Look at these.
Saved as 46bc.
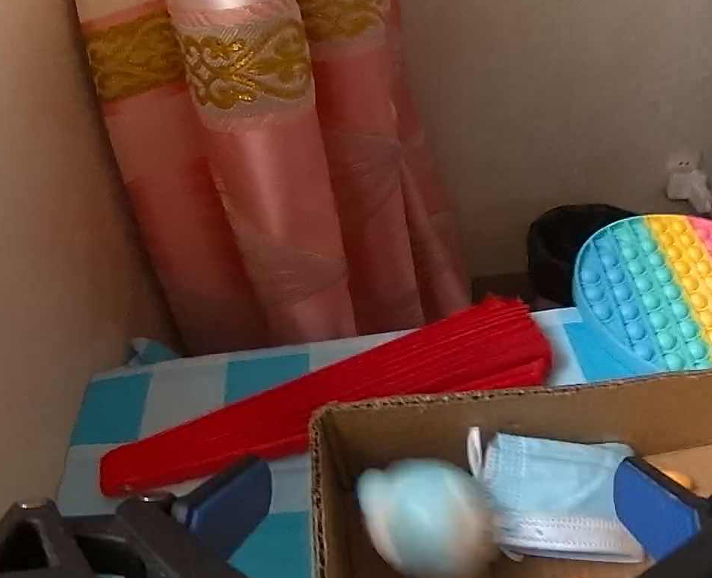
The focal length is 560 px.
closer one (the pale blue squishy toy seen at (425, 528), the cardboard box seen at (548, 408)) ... the pale blue squishy toy
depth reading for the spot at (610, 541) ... 20.5 centimetres
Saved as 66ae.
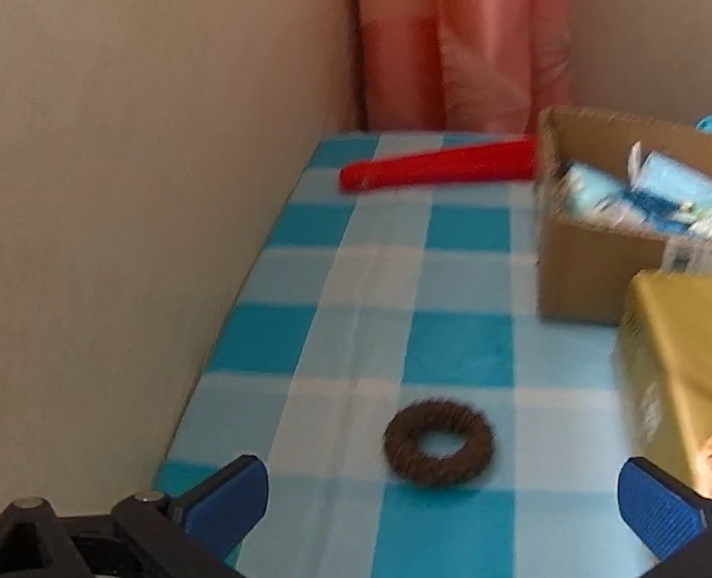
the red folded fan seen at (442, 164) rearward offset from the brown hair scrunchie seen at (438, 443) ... 18.0 centimetres
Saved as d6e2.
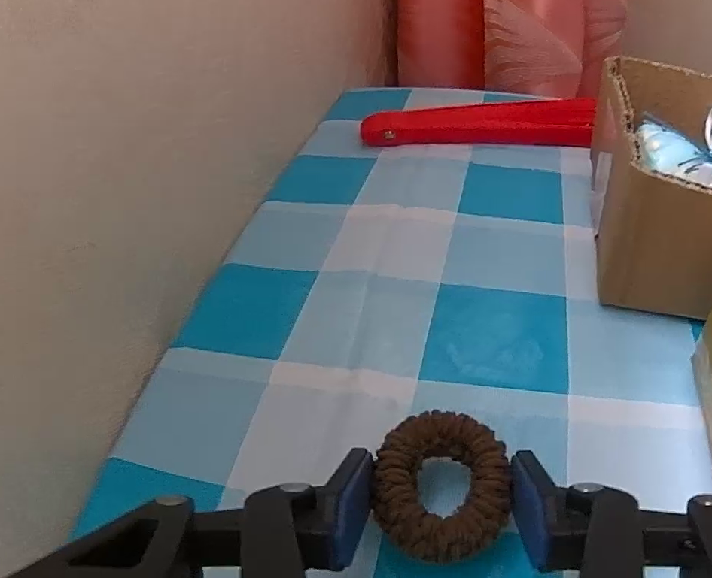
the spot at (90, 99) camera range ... 16.9 centimetres
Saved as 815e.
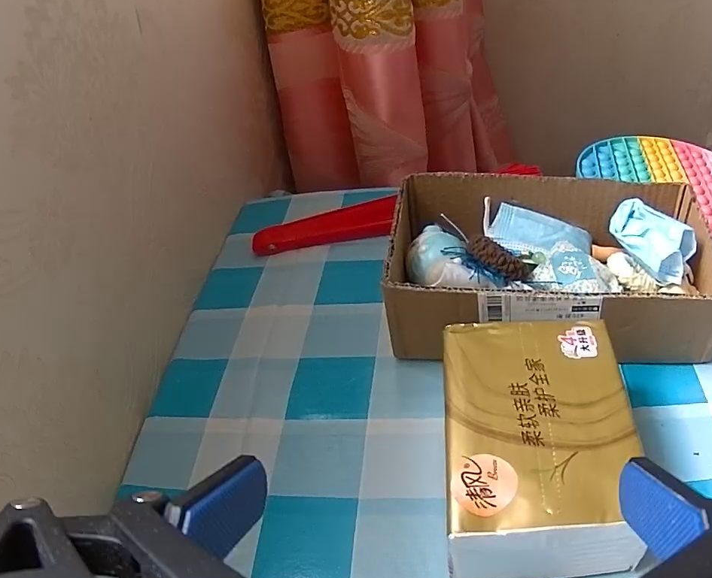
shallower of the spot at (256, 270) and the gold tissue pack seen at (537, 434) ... the gold tissue pack seen at (537, 434)
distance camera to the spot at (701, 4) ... 92.4 centimetres
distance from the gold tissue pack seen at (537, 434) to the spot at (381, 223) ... 29.0 centimetres
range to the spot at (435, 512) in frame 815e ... 28.7 centimetres
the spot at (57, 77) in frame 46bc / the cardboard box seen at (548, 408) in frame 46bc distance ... 39.2 centimetres
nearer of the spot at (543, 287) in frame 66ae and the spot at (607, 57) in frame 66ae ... the spot at (543, 287) in frame 66ae
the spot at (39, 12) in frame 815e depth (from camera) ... 25.9 centimetres
